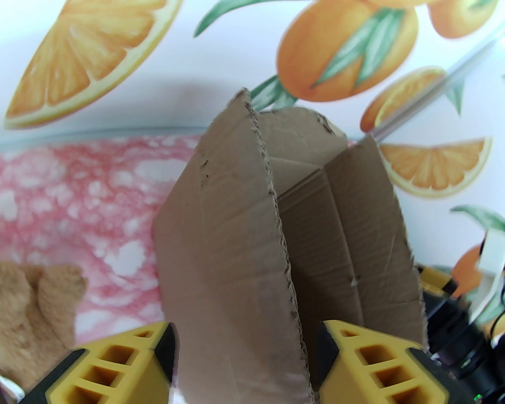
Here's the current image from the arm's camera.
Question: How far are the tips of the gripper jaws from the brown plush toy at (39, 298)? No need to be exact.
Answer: My estimate: 20 cm.

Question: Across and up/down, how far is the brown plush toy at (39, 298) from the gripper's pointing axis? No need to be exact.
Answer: Move 18 cm to the left and 7 cm down.

